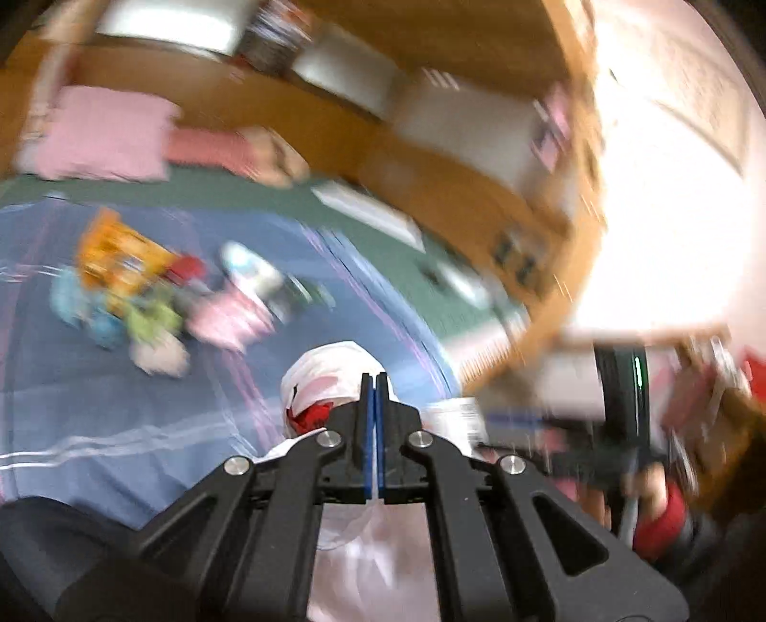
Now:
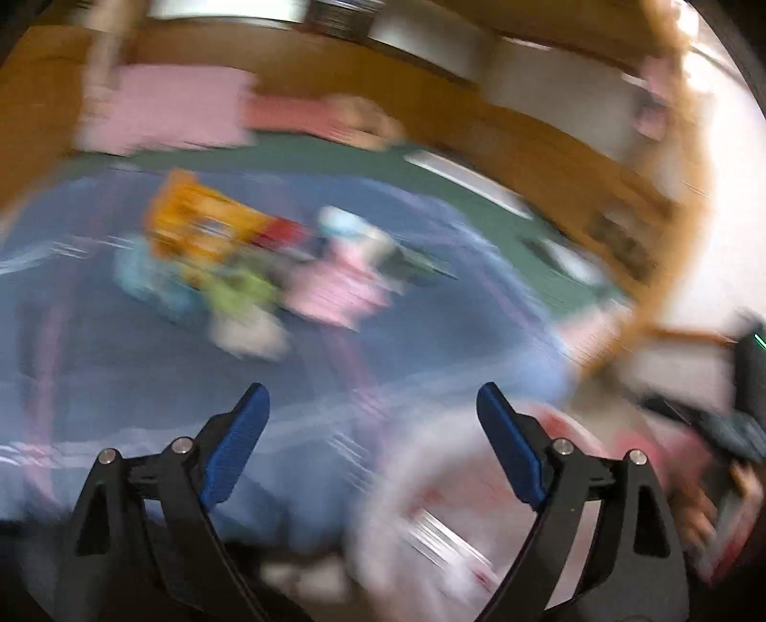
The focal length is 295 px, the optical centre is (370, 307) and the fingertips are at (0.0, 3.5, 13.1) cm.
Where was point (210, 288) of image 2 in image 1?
[127, 316]
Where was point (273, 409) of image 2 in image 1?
[180, 416]
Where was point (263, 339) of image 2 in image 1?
[169, 359]
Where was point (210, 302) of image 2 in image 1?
[128, 327]
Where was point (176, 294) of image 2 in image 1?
[101, 320]
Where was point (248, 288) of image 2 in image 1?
[157, 316]
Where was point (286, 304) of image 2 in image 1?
[189, 330]
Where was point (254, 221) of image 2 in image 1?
[163, 258]
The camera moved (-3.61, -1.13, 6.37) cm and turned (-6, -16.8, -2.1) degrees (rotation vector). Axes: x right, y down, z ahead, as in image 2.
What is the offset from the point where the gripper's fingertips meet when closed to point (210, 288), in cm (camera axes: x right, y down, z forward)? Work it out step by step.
Same point in image 1: (127, 316)
Lens distortion: too large to triangulate
Depth by eye ~ 28.1 cm
Right of the camera ~ -17.2 cm
Down from the camera ~ -2.0 cm
Offset = (right, down, depth) - fingertips = (-17.2, -2.0, 28.1) - (0.0, 3.5, 13.1) = (-17.2, -5.5, 15.0) cm
Between the fingers? no
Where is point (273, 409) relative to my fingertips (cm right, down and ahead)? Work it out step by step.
Same point in image 1: (180, 416)
Lens distortion: too large to triangulate
Depth by eye ~ 23.7 cm
Right of the camera ~ -8.6 cm
Down from the camera ~ 8.9 cm
Offset = (right, down, depth) - fingertips = (-8.6, 8.9, 23.7) - (0.0, 3.5, 13.1) = (-8.6, 5.4, 10.6) cm
Between the fingers? no
